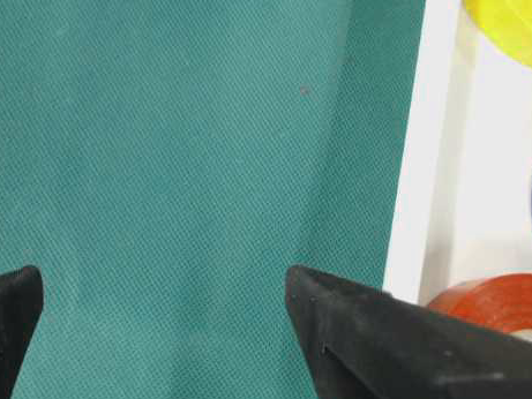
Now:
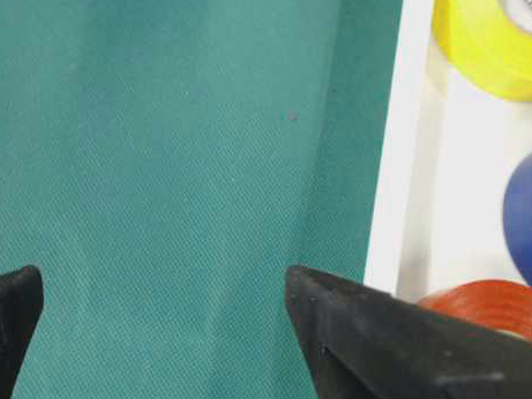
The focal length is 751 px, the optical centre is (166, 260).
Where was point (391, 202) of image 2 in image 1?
[416, 193]
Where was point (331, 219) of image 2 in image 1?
[346, 205]
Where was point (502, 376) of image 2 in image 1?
on the gripper
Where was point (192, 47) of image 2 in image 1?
[193, 11]
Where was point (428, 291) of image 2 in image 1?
[450, 284]
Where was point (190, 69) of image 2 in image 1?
[192, 36]
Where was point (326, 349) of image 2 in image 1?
on the gripper
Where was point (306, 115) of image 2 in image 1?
[320, 88]
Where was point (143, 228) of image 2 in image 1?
[139, 217]
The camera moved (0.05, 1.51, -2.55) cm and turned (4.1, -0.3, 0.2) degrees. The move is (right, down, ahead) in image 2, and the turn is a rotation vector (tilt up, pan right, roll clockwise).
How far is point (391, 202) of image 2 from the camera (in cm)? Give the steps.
Match in image 1: (416, 193)
Lens distortion: small
Corrected for the turn = (416, 193) rotated by (-4.1, 0.3, -0.2) degrees = (419, 246)
Disparity in y = 246 - 202 = 44 px
Pixels from centre = 246 - 260 = -14 px
Depth = (focal length * move down - pixels from centre * move ahead) / disparity = (751 * 1.51 - (-14) * (-2.55)) / 44 = (1134.01 - 35.7) / 44 = 1098.31 / 44 = 25.0 cm
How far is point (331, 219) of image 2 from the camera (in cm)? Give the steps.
Match in image 1: (346, 205)
Lens distortion: small
Corrected for the turn = (346, 205) rotated by (-4.1, 0.3, -0.2) degrees = (350, 258)
Disparity in y = 258 - 219 = 39 px
Pixels from centre = 258 - 260 = -2 px
Depth = (focal length * move down - pixels from centre * move ahead) / disparity = (751 * 1.51 - (-2) * (-2.55)) / 39 = (1134.01 - 5.1) / 39 = 1128.91 / 39 = 28.9 cm
